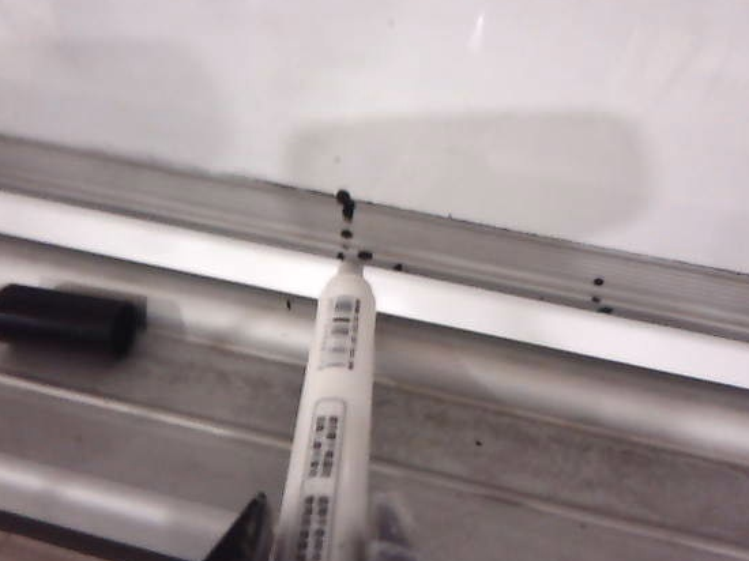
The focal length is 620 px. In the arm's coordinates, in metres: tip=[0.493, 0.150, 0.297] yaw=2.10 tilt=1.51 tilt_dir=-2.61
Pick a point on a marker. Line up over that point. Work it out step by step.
Marker: pixel (335, 413)
Going straight down, the gripper lands at: (316, 536)
Offset right in the image ≈ 0.001 m
Offset up in the image ≈ 0.026 m
Image right, in the arm's axes = (cos(yaw), sin(yaw)) = (cos(2.10), sin(2.10)) = (-0.505, 0.863)
Image up, in the arm's axes = (-sin(yaw), cos(yaw)) = (-0.863, -0.505)
Move = offset right × image right + offset up × image up = 0.001 × (-0.505, 0.863) + 0.026 × (-0.863, -0.505) = (-0.023, -0.012) m
New position = tip + move = (0.493, 0.150) + (-0.023, -0.012) = (0.470, 0.138) m
Length of the move = √((-0.023)² + (-0.012)²) = 0.026 m
Lined up to begin with (within 0.02 m)? 0.026 ≥ 0.02, so no
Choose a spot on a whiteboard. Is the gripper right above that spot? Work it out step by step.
Whiteboard: pixel (474, 59)
Going straight down, the gripper lands at: (316, 536)
Offset right in the image ≈ 0.027 m
Offset up in the image ≈ 0.070 m
Image right, in the arm's axes = (cos(yaw), sin(yaw)) = (cos(2.10), sin(2.10)) = (-0.505, 0.863)
Image up, in the arm's axes = (-sin(yaw), cos(yaw)) = (-0.863, -0.505)
Move = offset right × image right + offset up × image up = 0.027 × (-0.505, 0.863) + 0.070 × (-0.863, -0.505) = (-0.074, -0.012) m
New position = tip + move = (0.493, 0.150) + (-0.074, -0.012) = (0.419, 0.138) m
Length of the move = √((-0.074)² + (-0.012)²) = 0.075 m
Lined up (within 0.02 m)? 0.075 ≥ 0.02, so no
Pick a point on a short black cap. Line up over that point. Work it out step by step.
Short black cap: pixel (63, 320)
Going straight down, the gripper lands at: (316, 536)
Offset right in the image ≈ -0.070 m
Offset up in the image ≈ 0.062 m
Image right, in the arm's axes = (cos(yaw), sin(yaw)) = (cos(2.10), sin(2.10)) = (-0.505, 0.863)
Image up, in the arm's axes = (-sin(yaw), cos(yaw)) = (-0.863, -0.505)
Move = offset right × image right + offset up × image up = -0.070 × (-0.505, 0.863) + 0.062 × (-0.863, -0.505) = (-0.018, -0.092) m
New position = tip + move = (0.493, 0.150) + (-0.018, -0.092) = (0.475, 0.058) m
Length of the move = √((-0.018)² + (-0.092)²) = 0.094 m
Lined up to begin with (within 0.02 m)? 0.094 ≥ 0.02, so no
